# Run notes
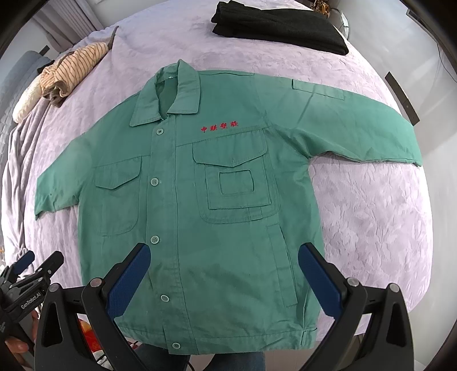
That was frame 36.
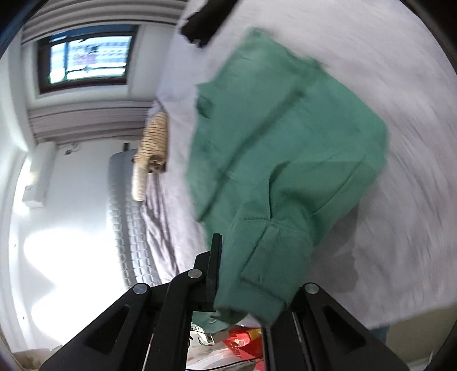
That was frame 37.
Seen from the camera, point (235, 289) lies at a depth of 0.068 m.
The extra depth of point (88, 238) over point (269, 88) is 1.131 m.
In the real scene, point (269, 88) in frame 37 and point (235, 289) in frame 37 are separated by 0.291 m, point to point.
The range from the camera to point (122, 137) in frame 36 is 0.366 m.
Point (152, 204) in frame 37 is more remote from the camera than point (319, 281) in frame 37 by 0.981 m.
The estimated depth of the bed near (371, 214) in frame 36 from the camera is 0.248 m.
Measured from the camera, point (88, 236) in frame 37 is 1.385 m away.
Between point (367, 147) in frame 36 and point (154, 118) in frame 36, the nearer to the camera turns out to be point (367, 147) in frame 36.
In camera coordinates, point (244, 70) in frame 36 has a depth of 0.351 m.
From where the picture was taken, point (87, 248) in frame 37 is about 1.331 m away.
